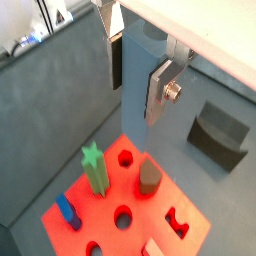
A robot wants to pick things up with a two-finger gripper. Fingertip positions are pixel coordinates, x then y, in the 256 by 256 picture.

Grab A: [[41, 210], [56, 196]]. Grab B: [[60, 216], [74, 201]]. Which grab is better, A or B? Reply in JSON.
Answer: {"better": "B", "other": "misses"}

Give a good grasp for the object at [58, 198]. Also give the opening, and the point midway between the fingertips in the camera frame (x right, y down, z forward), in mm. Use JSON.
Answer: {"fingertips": [[61, 224], [79, 204]], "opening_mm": 38, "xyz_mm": [-100, 117, 285]}

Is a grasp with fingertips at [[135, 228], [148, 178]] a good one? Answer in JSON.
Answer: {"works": false, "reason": "finger_hits_object"}

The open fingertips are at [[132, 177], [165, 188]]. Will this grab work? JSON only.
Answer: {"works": true}

